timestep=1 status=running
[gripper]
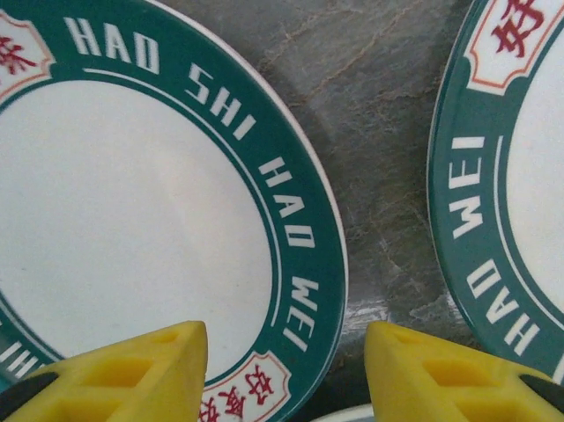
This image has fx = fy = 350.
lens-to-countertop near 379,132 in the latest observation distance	107 mm
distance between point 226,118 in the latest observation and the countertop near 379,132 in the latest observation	48 mm
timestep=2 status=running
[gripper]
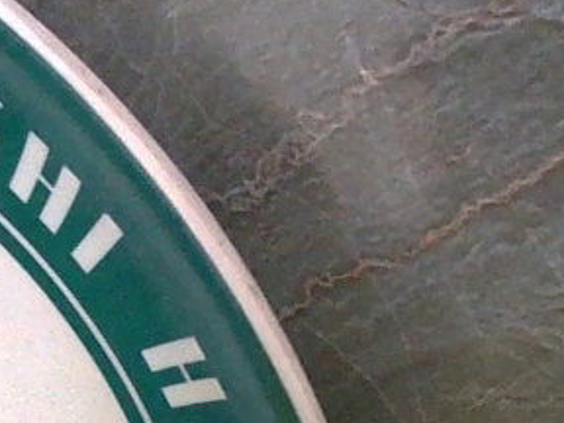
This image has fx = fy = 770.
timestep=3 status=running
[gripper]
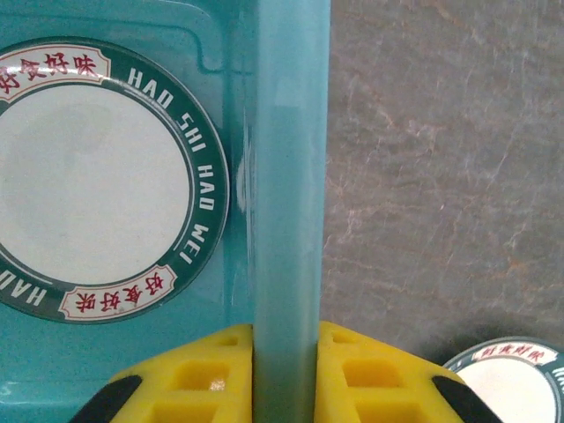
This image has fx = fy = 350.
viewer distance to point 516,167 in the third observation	277 mm
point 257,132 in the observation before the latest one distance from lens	85 mm
